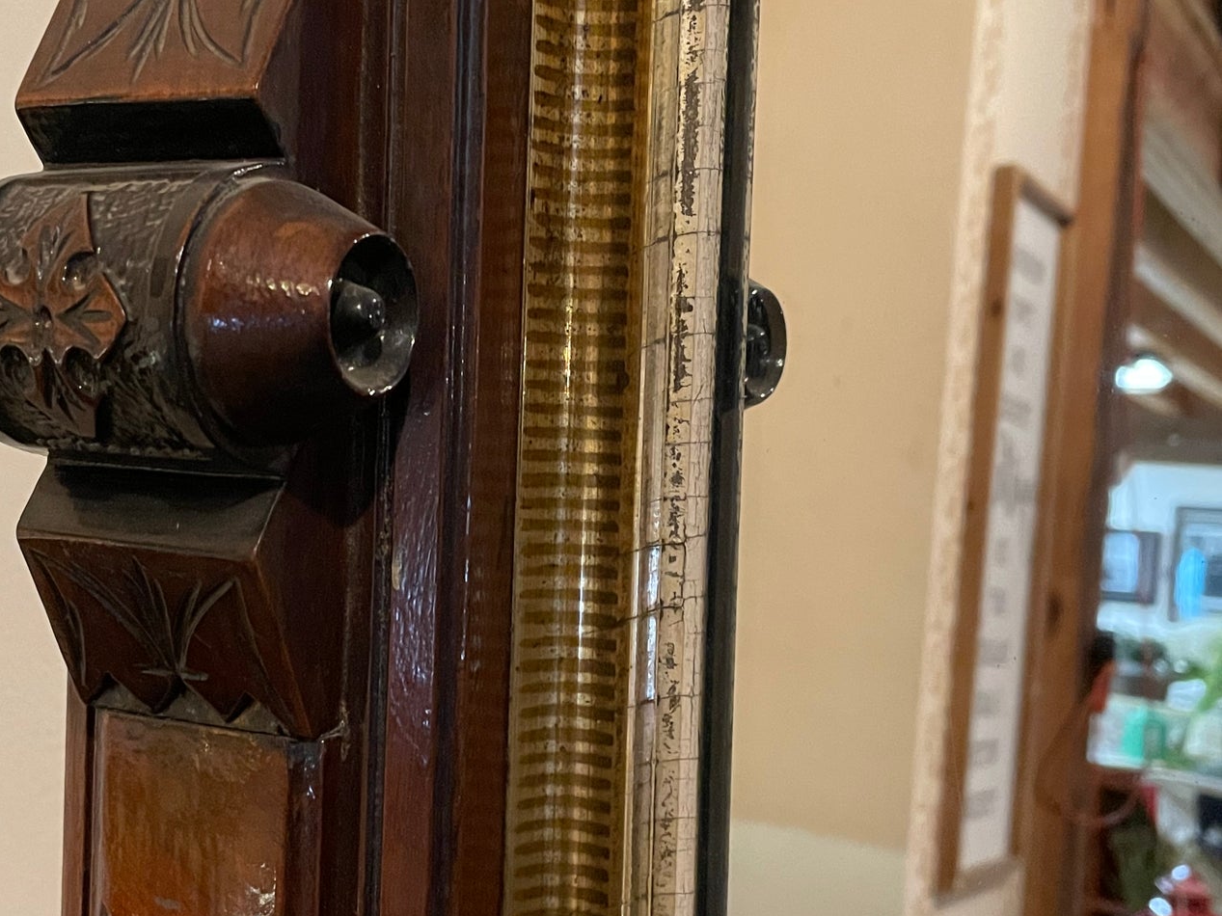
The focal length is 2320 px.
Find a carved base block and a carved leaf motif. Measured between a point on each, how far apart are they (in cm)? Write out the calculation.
Carved base block: pixel (193, 591), depth ≈ 48.4 cm
Carved leaf motif: pixel (52, 309), depth ≈ 48.4 cm
Gap across the image ≈ 6.6 cm
Depth gap = 48.4 - 48.4 = 0.0 cm
Distance = √(gap across the image² + depth gap²) = √(6.6² + 0.0²) = 6.6 cm
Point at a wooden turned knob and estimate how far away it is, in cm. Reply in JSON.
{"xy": [293, 309], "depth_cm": 45.1}
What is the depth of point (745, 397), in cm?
50.1
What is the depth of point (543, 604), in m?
0.50
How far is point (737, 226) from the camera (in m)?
0.50
